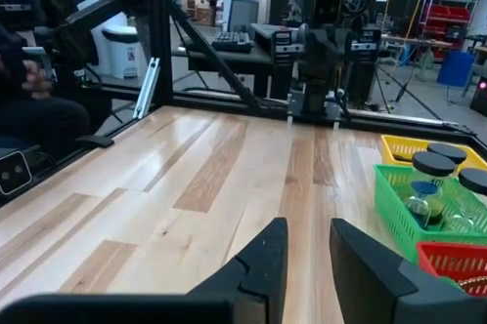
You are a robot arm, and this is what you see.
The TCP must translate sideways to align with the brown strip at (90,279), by 18.4 centimeters to the left.
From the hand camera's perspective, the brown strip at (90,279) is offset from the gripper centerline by 13.5 centimeters down.
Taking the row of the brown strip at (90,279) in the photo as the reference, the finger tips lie above it.
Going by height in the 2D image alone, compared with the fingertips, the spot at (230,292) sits lower.
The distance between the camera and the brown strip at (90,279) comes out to 29.1 centimeters.
